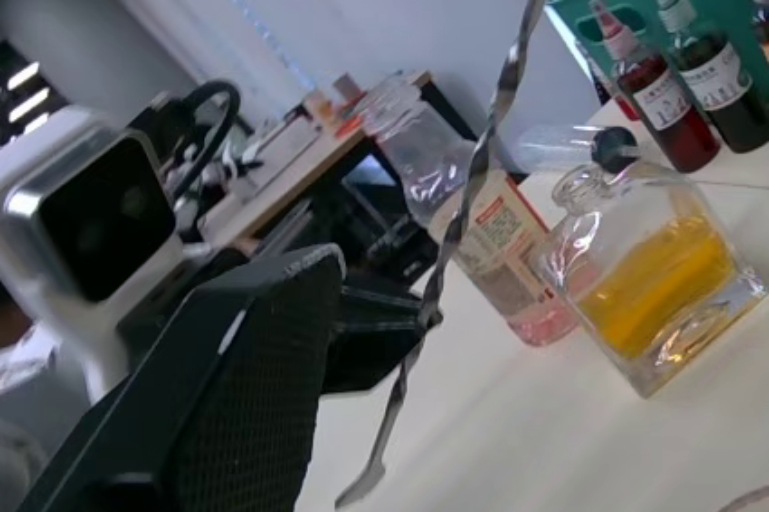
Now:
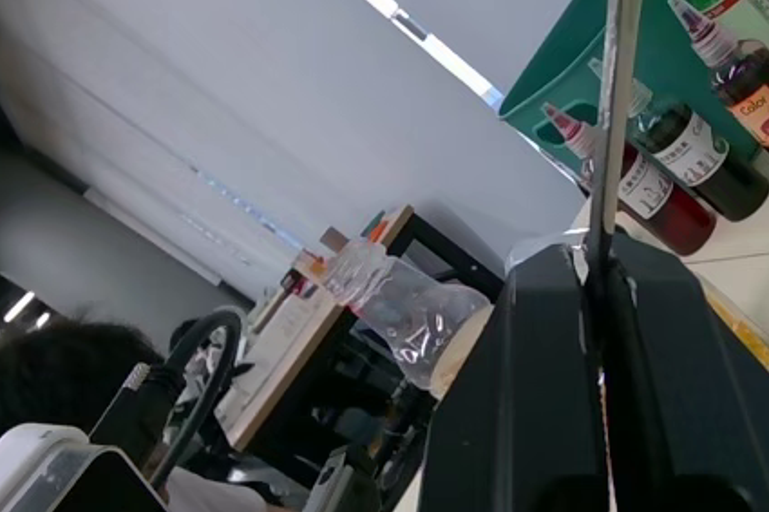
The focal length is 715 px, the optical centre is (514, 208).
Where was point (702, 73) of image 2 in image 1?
[748, 7]
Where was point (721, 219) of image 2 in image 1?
[724, 148]
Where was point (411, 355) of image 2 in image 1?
[420, 193]
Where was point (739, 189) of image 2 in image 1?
[749, 124]
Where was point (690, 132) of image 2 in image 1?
[720, 60]
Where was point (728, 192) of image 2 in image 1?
[738, 125]
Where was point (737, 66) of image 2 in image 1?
out of view
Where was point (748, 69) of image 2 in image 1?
out of view
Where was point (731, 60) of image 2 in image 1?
out of view
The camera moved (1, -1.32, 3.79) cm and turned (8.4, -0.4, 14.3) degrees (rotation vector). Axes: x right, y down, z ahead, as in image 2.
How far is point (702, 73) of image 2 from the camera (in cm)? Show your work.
In image 1: (748, 7)
Lens distortion: small
Corrected for the turn = (748, 7) rotated by (-8.4, 0.4, -14.3) degrees = (703, 65)
Disparity in y = 65 - 73 = -8 px, too small to triangulate
Depth: about 48.6 cm
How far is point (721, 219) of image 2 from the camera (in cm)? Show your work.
In image 1: (724, 148)
Lens distortion: small
Corrected for the turn = (724, 148) rotated by (-8.4, 0.4, -14.3) degrees = (720, 201)
Disparity in y = 201 - 219 = -18 px
Pixels from centre = 201 - 208 = -7 px
Depth = (focal length * move down - pixels from centre * move ahead) / disparity = (715 * (-1.32) - (-7) * 3.79) / (-18) = (-943.8 - (-26.53)) / (-18) = -917.27 / (-18) = 51.0 cm
